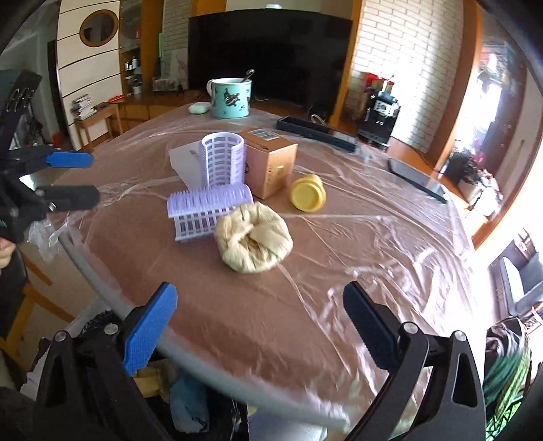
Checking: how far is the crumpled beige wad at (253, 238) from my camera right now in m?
0.158
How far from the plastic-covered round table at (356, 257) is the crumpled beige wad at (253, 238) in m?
0.104
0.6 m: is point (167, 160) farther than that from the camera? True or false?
False
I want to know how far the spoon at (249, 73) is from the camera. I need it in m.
0.314
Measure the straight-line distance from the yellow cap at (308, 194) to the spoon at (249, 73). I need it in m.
0.287
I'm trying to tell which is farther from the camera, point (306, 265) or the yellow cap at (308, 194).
yellow cap at (308, 194)
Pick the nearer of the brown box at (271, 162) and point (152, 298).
point (152, 298)
